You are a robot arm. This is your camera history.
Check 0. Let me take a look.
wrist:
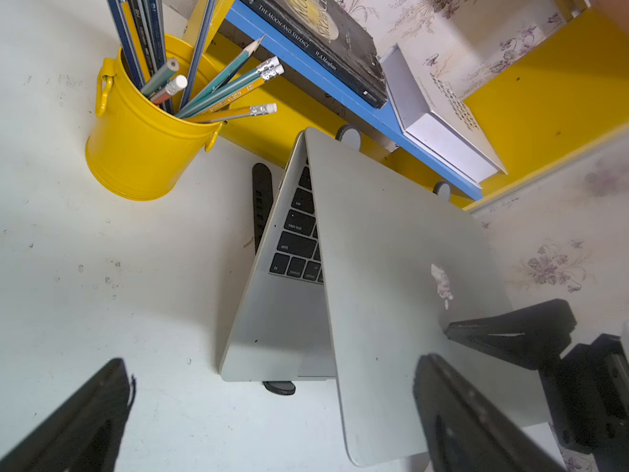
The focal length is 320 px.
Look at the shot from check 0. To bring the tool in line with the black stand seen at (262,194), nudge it left.
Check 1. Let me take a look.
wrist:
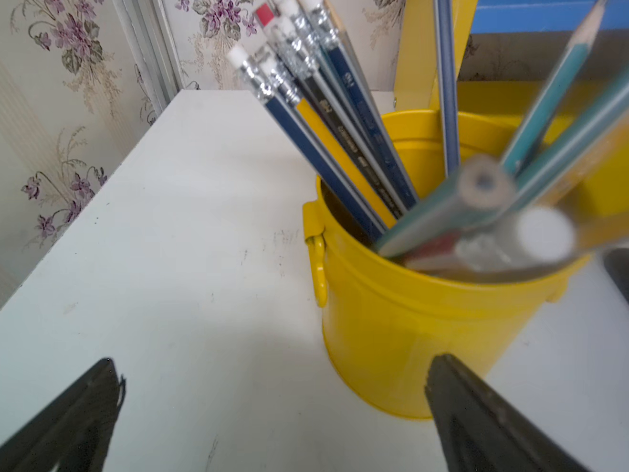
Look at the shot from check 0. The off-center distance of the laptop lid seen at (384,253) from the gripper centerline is 0.083 m to the right.
